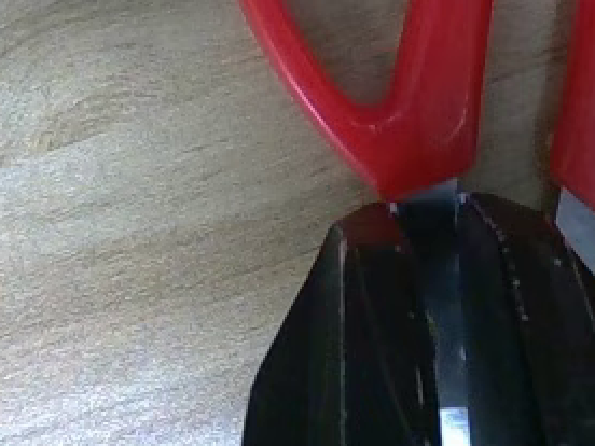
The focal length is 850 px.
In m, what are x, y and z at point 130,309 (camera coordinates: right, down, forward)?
(-0.022, 0.011, 0.114)

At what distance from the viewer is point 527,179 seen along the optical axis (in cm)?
10.7

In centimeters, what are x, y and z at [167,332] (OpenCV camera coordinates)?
(-1.7, 1.4, 11.4)

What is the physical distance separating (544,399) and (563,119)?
0.04 meters

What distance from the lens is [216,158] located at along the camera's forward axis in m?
0.11

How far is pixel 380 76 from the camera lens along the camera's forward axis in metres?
0.11

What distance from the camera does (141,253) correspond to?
0.368ft

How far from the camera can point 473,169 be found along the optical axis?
10.7 cm

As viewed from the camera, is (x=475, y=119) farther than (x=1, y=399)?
No

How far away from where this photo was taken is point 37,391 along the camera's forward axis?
116 mm

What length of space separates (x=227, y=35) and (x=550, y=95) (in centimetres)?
4.2

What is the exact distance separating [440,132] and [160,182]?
1.47 inches

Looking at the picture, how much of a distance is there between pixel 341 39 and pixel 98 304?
4.7 cm

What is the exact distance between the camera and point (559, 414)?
66 mm

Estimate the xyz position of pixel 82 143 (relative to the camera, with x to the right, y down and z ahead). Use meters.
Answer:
(-0.027, -0.010, 0.110)

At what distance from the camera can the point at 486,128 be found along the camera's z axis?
0.11 m

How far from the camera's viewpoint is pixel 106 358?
11.5 centimetres

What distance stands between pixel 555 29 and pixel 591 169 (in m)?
0.02

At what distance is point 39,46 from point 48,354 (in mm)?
40
